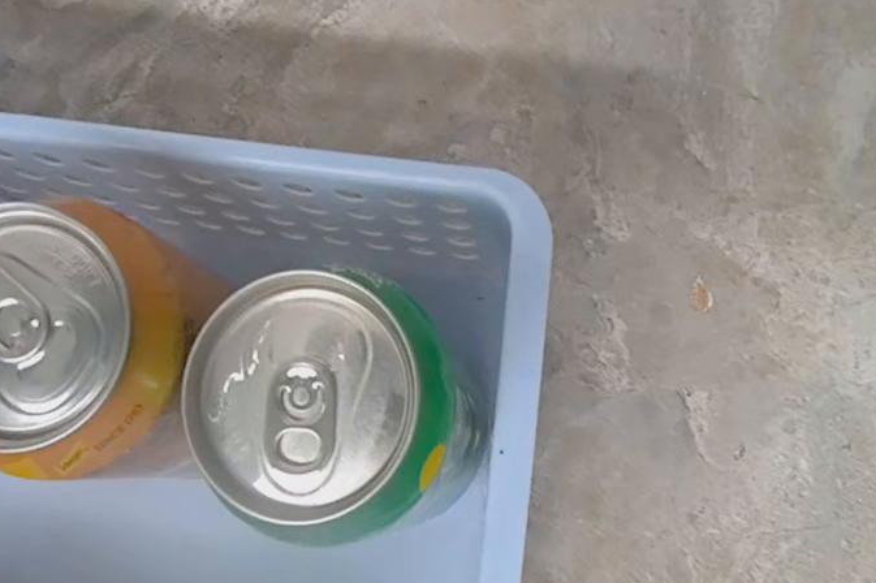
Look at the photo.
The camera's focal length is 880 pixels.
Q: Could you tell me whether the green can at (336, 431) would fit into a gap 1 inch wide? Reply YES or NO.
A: NO
